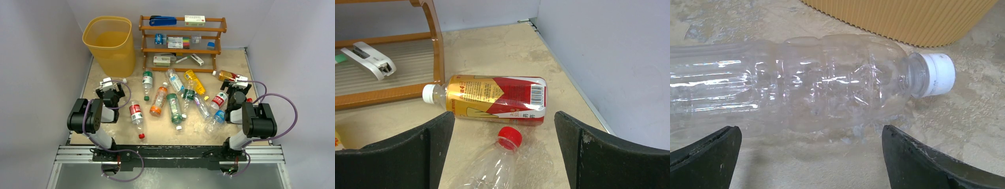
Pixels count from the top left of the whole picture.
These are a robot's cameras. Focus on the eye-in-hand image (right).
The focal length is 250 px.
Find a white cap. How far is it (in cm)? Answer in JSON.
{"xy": [939, 74], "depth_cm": 16.5}
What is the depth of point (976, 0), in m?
0.178
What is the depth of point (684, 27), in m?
0.230
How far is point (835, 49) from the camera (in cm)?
15.8
